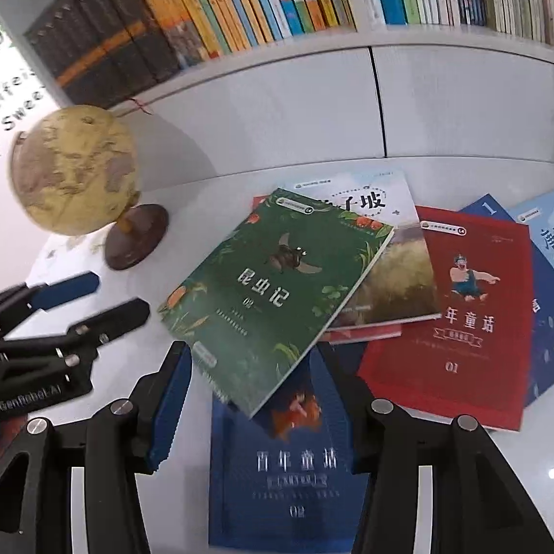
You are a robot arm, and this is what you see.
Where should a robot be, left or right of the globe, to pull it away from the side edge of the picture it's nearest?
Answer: right
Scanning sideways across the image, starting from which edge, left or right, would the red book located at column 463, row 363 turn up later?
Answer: left
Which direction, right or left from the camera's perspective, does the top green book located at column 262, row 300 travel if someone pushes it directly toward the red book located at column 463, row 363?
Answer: right
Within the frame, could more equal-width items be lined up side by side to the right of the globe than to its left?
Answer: yes
